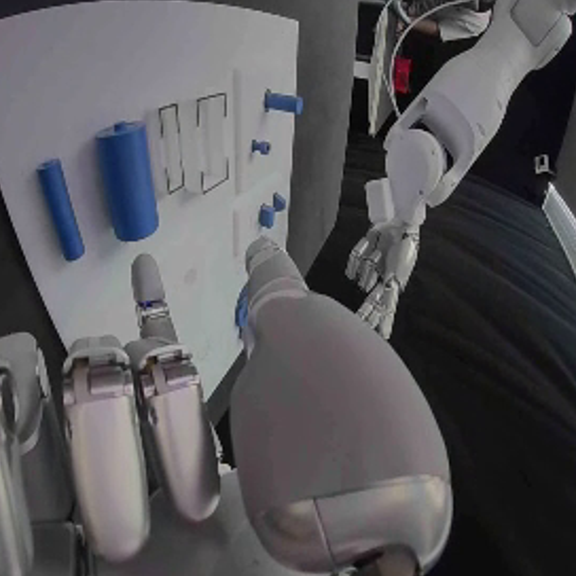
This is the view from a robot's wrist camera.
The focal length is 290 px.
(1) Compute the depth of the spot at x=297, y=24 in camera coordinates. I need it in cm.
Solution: approx. 34.3 centimeters
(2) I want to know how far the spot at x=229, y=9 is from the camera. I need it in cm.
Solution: approx. 22.1 centimeters
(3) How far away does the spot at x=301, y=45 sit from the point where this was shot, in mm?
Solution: approx. 373 millimeters
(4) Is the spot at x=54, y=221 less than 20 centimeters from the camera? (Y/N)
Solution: Y
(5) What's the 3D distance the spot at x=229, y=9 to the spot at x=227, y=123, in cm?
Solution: approx. 9.3 centimeters
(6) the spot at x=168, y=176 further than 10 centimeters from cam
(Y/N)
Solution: Y
